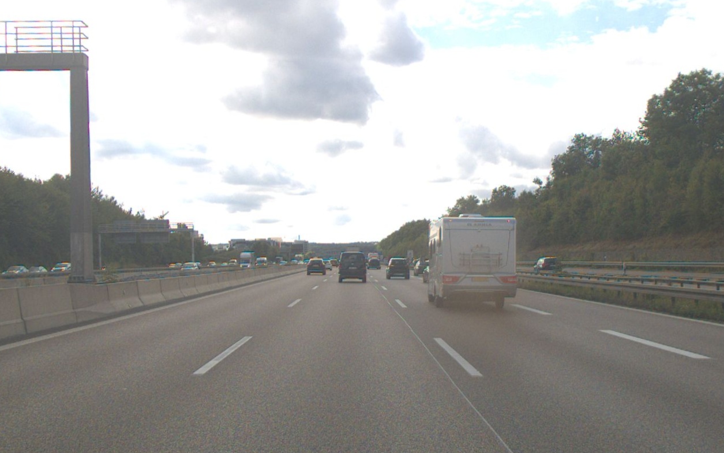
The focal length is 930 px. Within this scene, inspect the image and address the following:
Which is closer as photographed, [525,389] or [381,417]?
[381,417]

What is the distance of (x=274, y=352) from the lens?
15.0 metres

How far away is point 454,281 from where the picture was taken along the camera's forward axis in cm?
2706

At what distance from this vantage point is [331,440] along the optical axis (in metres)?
7.75

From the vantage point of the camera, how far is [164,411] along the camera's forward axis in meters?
9.28

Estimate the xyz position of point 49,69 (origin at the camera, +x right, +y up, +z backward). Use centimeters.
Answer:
(-1049, 502, -3164)

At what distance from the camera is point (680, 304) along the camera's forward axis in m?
27.4

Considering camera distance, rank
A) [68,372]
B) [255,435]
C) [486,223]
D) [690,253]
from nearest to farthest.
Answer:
[255,435]
[68,372]
[486,223]
[690,253]

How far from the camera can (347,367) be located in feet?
42.8

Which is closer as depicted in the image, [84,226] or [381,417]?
[381,417]

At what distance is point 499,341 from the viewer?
17188mm

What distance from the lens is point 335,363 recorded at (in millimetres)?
13432

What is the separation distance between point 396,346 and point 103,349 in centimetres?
493

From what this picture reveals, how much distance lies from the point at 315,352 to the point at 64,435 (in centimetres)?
746

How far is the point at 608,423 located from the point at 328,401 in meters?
2.96

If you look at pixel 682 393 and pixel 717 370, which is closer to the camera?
pixel 682 393

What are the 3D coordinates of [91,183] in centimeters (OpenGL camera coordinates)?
(-913, 138, -3159)

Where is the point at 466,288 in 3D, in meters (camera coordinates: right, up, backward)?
(3.05, -1.73, -27.12)

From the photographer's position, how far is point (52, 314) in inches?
812

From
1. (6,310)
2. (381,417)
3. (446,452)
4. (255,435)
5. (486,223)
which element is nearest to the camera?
(446,452)

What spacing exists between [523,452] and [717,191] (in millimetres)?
72718

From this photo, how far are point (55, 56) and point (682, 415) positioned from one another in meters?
26.9

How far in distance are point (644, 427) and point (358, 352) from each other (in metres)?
7.25
